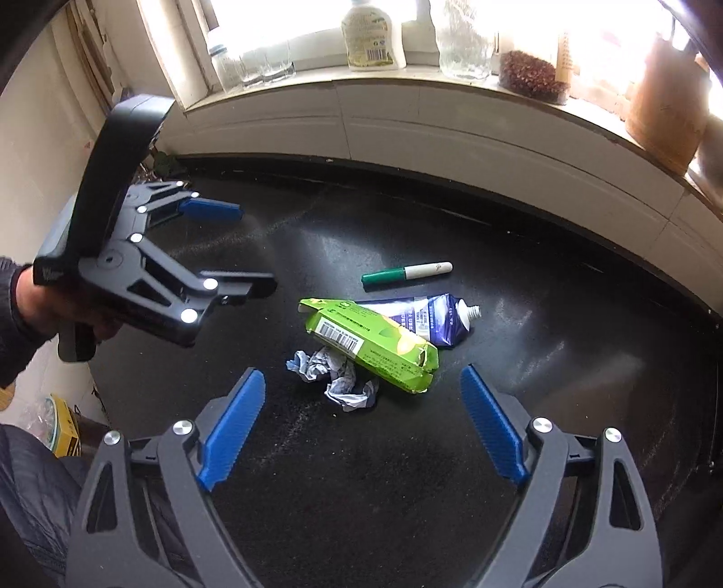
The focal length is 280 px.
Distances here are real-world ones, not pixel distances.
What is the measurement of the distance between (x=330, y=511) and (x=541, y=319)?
280 millimetres

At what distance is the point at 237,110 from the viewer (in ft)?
1.27

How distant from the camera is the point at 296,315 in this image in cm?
30.1

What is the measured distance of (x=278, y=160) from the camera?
44.2 centimetres

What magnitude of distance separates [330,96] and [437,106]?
0.479ft

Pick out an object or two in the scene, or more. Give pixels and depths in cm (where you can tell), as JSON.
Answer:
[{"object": "crumpled paper wad", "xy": [334, 372], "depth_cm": 23.2}, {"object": "wooden container", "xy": [664, 113]}, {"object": "green-and-white marker", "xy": [406, 272], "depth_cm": 29.6}, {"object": "jar", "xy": [465, 40]}, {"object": "squeezed blue-and-white tube", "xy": [429, 316], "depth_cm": 26.2}, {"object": "white tiled wall", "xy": [406, 118], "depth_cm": 28.4}]

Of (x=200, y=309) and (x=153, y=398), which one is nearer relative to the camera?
(x=200, y=309)

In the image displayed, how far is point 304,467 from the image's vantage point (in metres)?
0.21

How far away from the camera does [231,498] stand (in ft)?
0.65

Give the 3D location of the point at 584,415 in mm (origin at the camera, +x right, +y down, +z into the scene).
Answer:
(218, 118, 190)

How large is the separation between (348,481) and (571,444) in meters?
0.20

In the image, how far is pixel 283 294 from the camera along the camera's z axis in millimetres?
319

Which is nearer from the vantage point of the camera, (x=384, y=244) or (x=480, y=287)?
(x=480, y=287)

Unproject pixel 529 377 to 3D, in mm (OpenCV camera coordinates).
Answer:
(160, 78, 225)

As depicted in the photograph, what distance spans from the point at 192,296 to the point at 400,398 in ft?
0.62

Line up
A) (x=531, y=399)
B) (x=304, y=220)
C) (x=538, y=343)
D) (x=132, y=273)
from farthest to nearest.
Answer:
(x=304, y=220) > (x=538, y=343) > (x=531, y=399) > (x=132, y=273)

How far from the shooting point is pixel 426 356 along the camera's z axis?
0.673 ft

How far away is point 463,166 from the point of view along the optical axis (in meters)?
0.30
